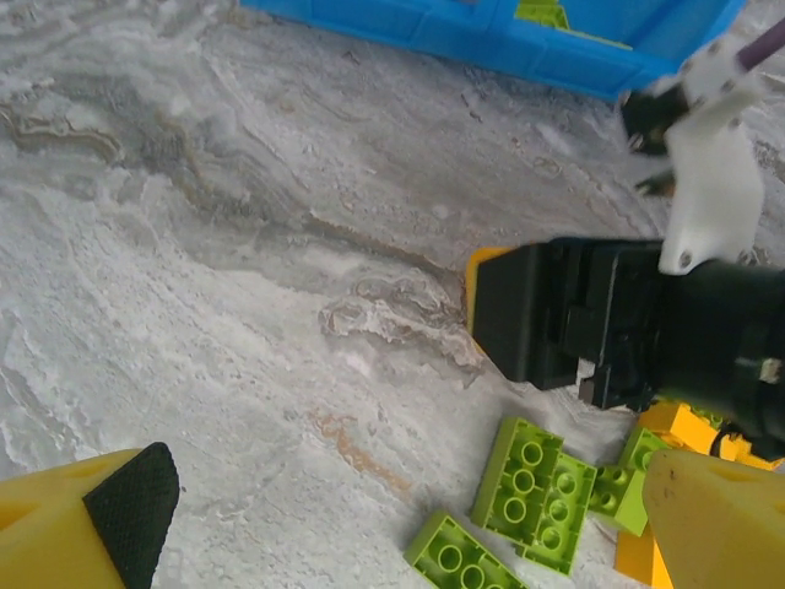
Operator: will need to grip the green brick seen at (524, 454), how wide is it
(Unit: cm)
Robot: My estimate is 3.6 centimetres.
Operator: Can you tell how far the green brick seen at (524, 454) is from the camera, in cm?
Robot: 28.4 centimetres from the camera.
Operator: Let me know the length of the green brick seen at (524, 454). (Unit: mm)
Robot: That's around 62 millimetres.
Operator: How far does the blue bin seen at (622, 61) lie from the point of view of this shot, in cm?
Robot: Estimated at 31.7 centimetres.
